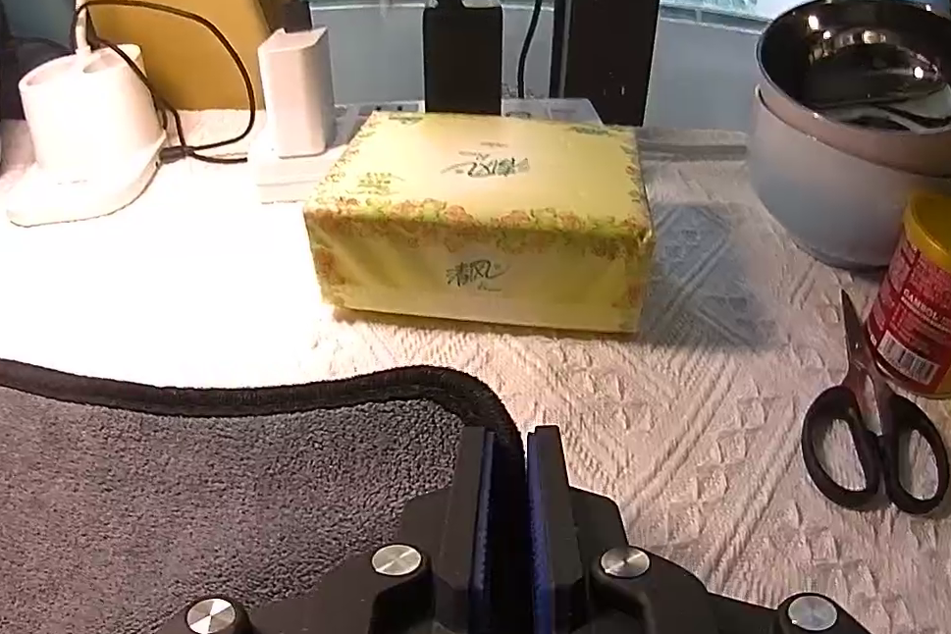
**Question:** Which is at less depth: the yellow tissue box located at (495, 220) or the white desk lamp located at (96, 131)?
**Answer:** Going with the yellow tissue box.

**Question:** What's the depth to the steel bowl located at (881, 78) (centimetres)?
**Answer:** Roughly 23.7cm from the viewpoint.

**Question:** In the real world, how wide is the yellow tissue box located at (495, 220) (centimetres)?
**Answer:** Maybe 11.7cm.

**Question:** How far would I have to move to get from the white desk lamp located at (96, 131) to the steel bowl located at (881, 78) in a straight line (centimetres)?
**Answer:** Roughly 42.8cm in a straight line.

